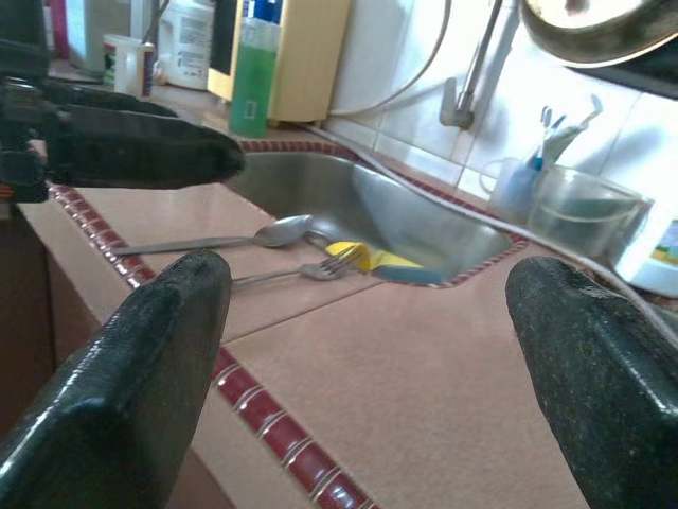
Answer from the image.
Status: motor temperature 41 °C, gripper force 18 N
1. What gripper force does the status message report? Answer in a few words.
18 N
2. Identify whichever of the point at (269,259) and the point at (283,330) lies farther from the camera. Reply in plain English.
The point at (269,259) is farther.
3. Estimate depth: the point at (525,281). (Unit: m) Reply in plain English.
0.093 m.
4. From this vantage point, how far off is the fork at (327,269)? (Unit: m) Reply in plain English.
Around 0.351 m.
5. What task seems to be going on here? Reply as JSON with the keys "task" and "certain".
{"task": "reaching toward utensils beside a sink", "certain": false}
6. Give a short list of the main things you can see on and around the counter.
Spoon, fork, sink, green bottle, clear container, mug, pan
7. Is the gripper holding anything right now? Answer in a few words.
No, it looks empty.
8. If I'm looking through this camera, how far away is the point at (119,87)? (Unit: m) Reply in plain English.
Maybe 0.702 m.
